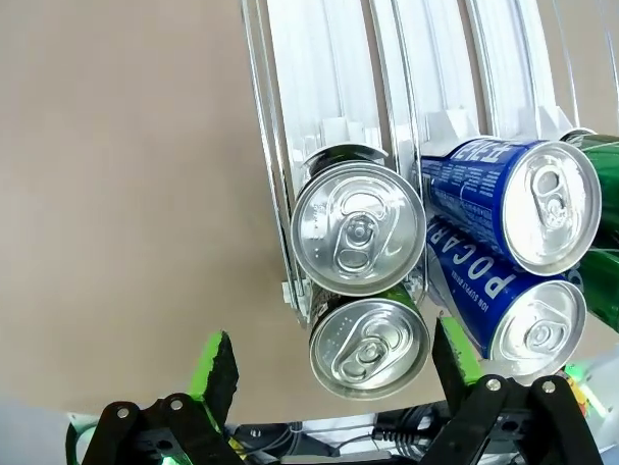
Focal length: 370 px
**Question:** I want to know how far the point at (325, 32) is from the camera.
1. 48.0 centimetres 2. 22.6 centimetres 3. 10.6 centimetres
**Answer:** 2.

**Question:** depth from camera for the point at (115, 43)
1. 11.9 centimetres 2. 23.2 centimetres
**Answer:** 2.

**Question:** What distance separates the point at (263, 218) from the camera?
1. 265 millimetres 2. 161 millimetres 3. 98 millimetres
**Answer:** 1.

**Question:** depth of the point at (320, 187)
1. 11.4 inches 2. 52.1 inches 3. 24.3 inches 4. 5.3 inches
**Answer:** 4.

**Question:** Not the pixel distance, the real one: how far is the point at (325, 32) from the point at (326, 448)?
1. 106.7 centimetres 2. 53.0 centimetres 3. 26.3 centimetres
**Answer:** 2.

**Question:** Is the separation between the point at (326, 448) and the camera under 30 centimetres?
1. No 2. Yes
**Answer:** 1.

